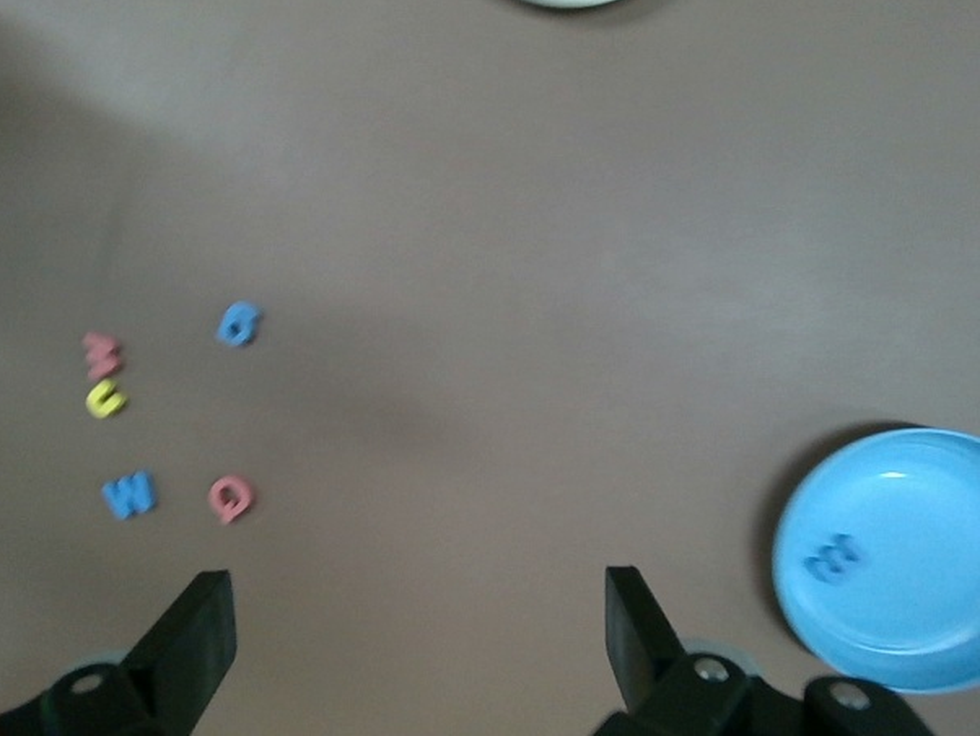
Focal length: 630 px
[request] My fingers vs the small blue toy letter @ (127, 495): how far apart, left to right?
[reply] Just about 0.263 m to the left.
[request] Identify whether the blue plate @ (876, 544) is left or right of the gripper in the image.
[reply] I'm going with right.
[request] What advance is still needed to bring the fingertips level with the small blue toy letter @ (127, 495)?
[reply] The small blue toy letter @ (127, 495): 0.346 m.
